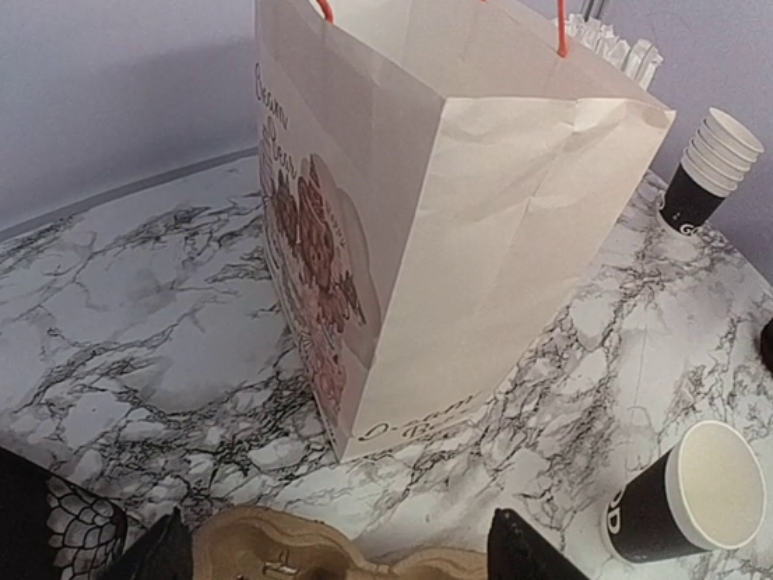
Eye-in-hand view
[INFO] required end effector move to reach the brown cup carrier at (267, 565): left: 43 millimetres, then down: 177 millimetres, then forward: 105 millimetres
